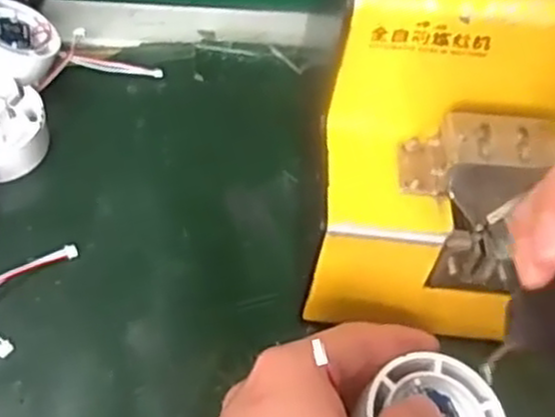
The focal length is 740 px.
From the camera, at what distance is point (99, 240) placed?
364 millimetres

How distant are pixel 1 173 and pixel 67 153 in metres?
0.038

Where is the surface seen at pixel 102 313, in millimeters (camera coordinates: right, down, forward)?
(-81, 48, 340)

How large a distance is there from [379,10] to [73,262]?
18.8cm

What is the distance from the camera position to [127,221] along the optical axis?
37.0 cm

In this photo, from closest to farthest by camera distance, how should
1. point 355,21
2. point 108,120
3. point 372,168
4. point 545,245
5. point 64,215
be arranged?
point 545,245
point 355,21
point 372,168
point 64,215
point 108,120

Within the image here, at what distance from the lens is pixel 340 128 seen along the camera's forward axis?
311 mm

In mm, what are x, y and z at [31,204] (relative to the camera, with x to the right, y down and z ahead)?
(-128, -2, 378)

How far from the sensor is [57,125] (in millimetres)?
407

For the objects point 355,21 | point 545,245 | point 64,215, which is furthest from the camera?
point 64,215

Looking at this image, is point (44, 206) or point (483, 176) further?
point (44, 206)

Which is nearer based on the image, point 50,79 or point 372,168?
point 372,168

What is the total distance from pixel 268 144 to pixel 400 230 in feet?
0.418

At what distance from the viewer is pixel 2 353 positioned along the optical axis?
325mm

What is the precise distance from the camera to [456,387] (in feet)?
0.995

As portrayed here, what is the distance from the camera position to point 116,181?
38.6 cm

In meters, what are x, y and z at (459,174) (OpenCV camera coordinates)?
(0.070, -0.013, 0.294)

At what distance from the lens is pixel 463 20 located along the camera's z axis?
27.4 cm

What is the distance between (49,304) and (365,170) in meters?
0.158

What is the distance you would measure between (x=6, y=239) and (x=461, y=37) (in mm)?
233

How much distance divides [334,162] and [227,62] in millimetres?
165

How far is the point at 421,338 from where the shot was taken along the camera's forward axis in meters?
0.311

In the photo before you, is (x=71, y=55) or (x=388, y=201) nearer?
(x=388, y=201)
